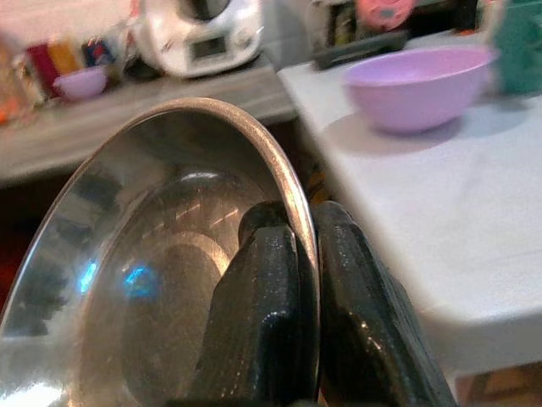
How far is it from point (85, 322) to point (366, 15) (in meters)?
0.790

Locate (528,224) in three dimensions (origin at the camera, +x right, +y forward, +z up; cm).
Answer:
(16.3, 21.8, -1.6)

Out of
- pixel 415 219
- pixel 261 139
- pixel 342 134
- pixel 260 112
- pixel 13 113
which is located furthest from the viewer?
pixel 13 113

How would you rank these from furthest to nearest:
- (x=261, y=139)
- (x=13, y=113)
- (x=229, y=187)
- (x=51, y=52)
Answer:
(x=51, y=52) → (x=13, y=113) → (x=229, y=187) → (x=261, y=139)

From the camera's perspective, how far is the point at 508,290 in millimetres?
180

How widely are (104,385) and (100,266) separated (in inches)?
2.18

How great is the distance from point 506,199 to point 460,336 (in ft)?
0.407

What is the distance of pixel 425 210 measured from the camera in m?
0.250

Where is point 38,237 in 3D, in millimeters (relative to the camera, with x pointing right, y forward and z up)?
(-112, 165, -19)

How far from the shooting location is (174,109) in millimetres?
131

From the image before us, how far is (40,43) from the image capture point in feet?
3.197

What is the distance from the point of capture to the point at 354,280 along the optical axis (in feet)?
0.207

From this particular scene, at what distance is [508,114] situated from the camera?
1.137 ft

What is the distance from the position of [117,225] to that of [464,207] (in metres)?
0.227

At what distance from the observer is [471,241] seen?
21.5 centimetres

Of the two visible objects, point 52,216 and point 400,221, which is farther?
point 400,221

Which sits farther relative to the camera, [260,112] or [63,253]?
[260,112]

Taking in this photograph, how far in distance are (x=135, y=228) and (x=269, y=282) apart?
0.133 meters

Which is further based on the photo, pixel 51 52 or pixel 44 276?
pixel 51 52

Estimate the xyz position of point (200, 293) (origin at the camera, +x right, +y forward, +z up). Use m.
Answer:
(-0.029, 0.139, -0.039)

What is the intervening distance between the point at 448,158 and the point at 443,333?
0.181 metres

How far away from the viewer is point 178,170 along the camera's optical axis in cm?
16.4

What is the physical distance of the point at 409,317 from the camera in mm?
61
